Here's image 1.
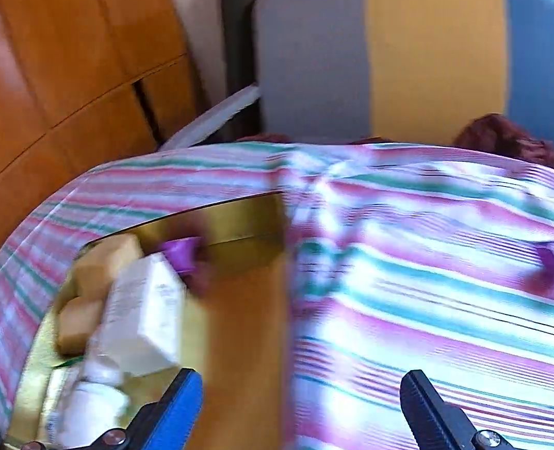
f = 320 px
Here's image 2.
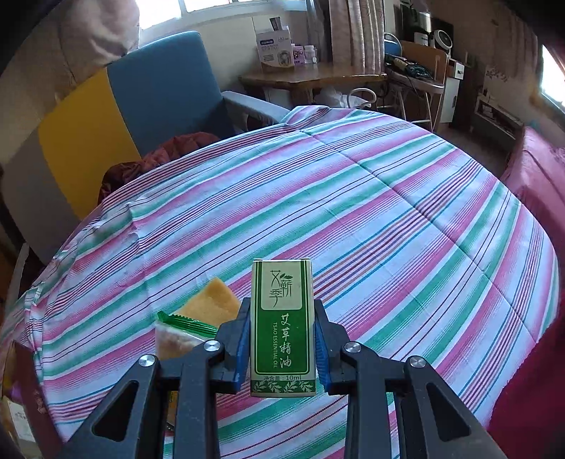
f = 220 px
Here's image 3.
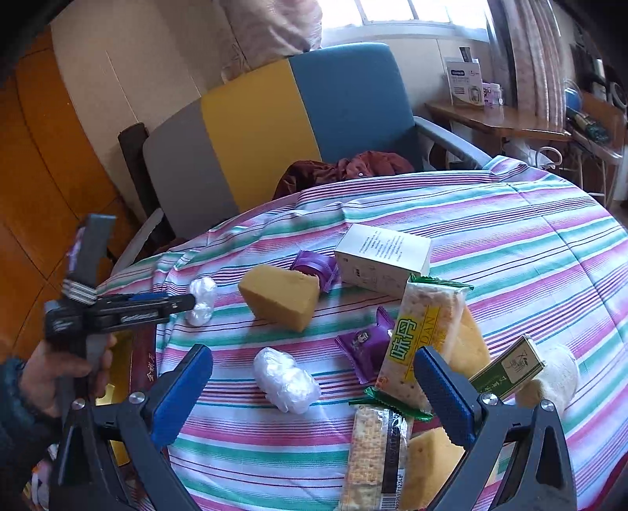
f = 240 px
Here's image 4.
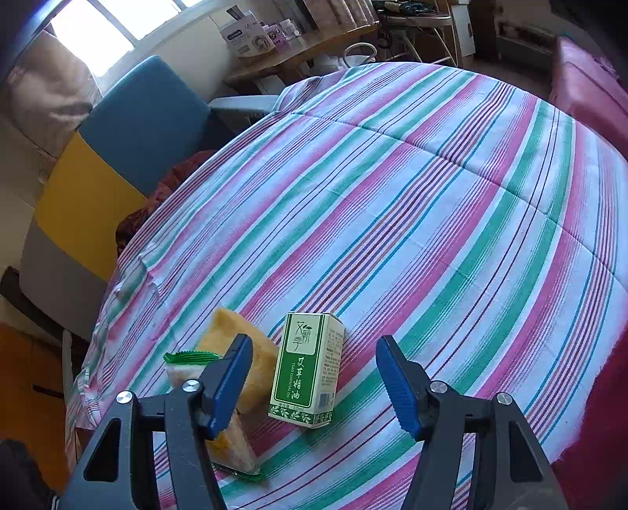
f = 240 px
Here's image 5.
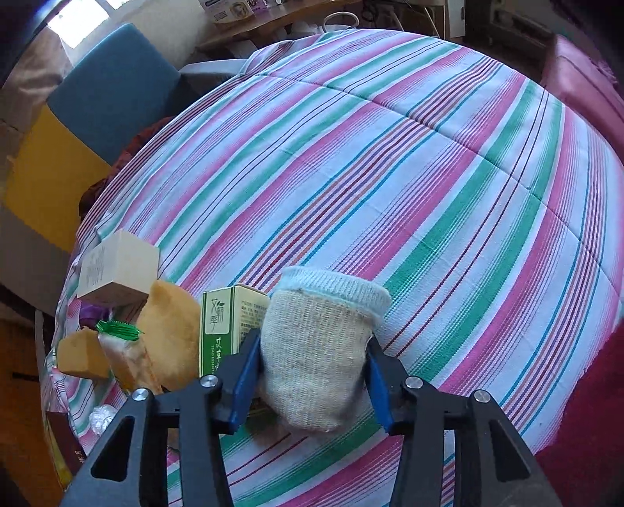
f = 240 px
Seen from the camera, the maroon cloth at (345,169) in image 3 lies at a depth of 50 cm.
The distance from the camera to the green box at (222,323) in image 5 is 12 cm.
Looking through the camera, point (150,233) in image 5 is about 21 cm away.
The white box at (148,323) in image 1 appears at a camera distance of 22 cm.
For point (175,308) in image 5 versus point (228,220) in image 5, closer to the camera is point (175,308) in image 5.
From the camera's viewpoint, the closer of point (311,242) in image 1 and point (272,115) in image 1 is point (311,242) in image 1.
